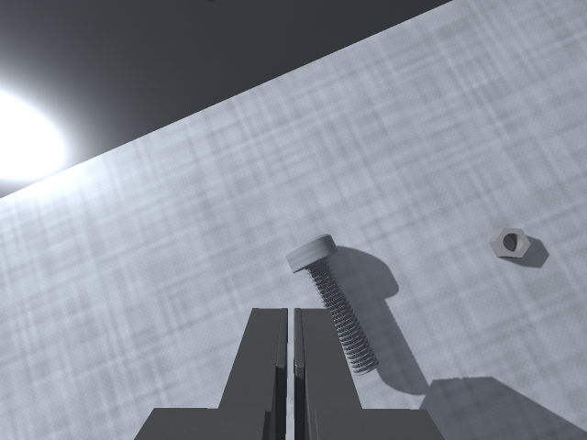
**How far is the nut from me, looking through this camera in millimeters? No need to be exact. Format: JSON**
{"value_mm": 153}

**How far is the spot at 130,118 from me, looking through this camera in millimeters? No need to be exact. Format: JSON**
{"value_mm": 187}

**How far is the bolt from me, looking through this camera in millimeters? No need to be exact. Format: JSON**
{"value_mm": 144}

